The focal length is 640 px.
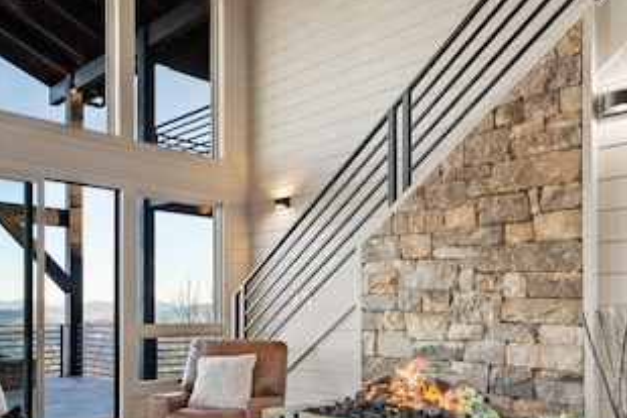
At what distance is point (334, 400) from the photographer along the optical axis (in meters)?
4.46

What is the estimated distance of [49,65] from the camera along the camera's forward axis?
6.09 metres

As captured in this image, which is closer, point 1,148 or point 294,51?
point 1,148

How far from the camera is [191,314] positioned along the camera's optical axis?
22.1 ft

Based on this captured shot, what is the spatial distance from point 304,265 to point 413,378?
6.94ft

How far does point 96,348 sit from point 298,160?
2.86 metres

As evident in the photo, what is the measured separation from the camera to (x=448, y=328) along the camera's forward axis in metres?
4.18

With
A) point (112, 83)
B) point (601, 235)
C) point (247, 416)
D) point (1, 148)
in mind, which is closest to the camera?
point (601, 235)

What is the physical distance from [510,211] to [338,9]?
3524 mm

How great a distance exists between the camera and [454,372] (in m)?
4.09

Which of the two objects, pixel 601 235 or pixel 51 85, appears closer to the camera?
pixel 601 235

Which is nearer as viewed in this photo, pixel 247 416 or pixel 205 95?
pixel 247 416

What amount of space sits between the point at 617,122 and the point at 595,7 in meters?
0.67

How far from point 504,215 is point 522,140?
45 cm

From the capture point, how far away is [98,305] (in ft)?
20.0

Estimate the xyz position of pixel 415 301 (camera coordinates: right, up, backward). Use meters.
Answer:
(0.69, -0.65, -4.39)

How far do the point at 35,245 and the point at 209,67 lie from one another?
294cm

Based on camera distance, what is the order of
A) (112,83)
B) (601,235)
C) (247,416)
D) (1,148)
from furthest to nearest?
(112,83)
(1,148)
(247,416)
(601,235)

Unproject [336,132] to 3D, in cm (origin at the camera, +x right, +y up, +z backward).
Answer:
(20, 74, -655)

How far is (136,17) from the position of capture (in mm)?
6743

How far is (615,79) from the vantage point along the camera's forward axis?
380cm

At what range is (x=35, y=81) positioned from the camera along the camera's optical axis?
5921mm

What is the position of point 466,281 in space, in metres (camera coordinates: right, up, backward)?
(0.96, -0.48, -4.14)
